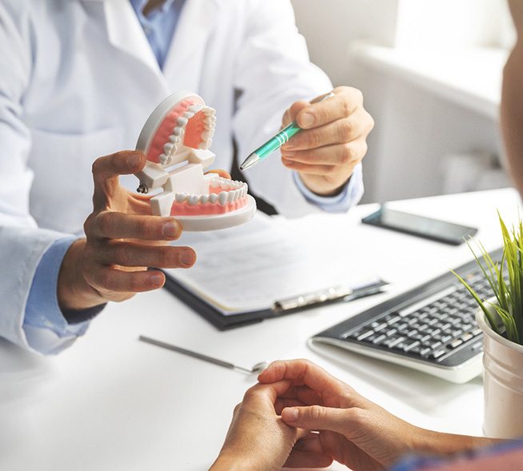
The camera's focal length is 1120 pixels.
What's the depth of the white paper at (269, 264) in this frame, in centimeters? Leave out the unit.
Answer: 136.5
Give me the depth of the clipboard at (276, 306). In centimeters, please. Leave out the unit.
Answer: 124.8
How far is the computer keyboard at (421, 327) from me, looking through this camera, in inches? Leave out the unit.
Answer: 45.8
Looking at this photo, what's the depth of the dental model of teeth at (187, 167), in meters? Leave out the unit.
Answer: 0.981
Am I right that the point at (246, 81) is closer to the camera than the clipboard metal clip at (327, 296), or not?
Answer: no
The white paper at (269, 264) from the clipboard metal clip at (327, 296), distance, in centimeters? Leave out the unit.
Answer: 11.7
